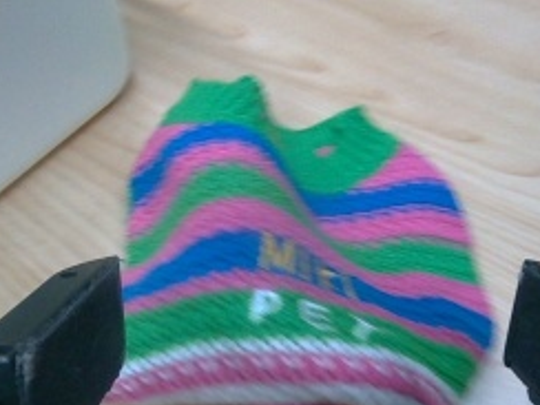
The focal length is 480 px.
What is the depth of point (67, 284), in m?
0.082
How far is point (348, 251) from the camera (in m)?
0.169
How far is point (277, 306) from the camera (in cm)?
11.9
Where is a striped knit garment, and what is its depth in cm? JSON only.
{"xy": [308, 310], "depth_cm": 12.0}
